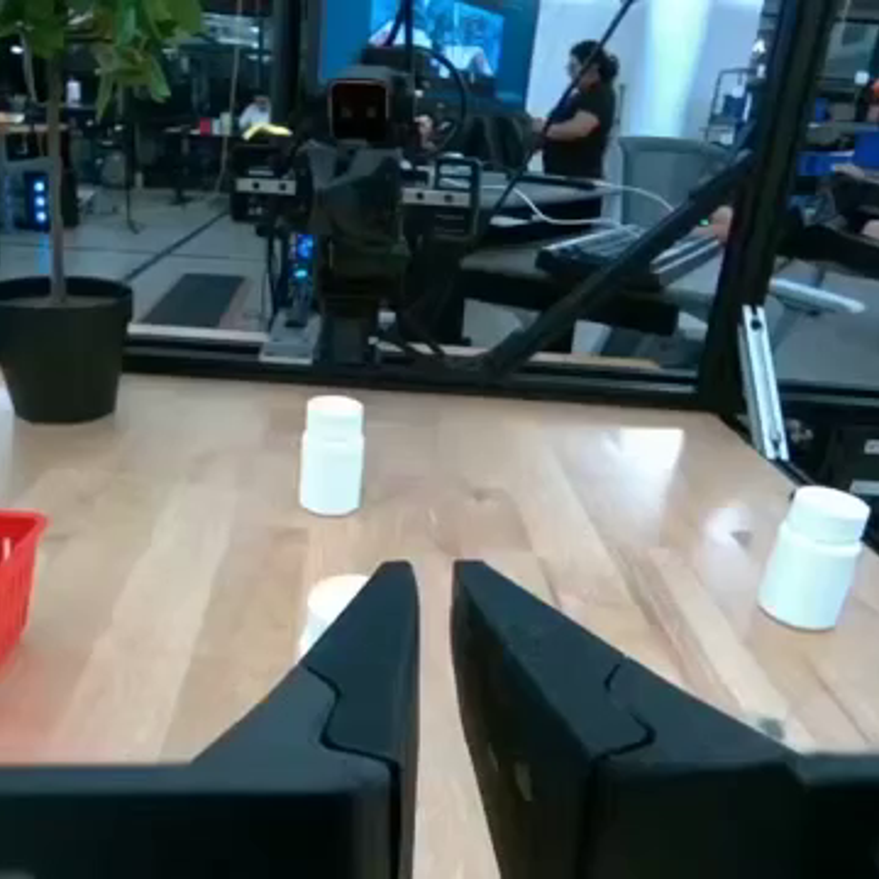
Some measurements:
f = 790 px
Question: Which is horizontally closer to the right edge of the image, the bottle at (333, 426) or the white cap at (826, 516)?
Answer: the white cap

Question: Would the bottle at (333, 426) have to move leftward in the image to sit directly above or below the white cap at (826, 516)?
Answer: no

